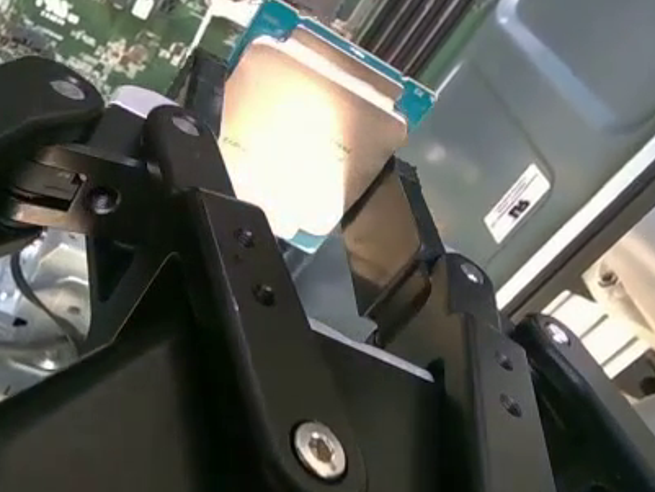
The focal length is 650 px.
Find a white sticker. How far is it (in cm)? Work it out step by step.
Pixel: (530, 188)
Edges: (491, 233), (543, 174)
Size in pixels = √((543 - 491)² + (233 - 174)²) = 79 px
Real size ≈ 3.0 cm
Distance = focal length · real size / size in pixels = 650 · 3.0 / 79 = 24.7 cm
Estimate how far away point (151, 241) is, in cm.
9.9
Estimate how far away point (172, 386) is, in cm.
7.1
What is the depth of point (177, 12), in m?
0.312
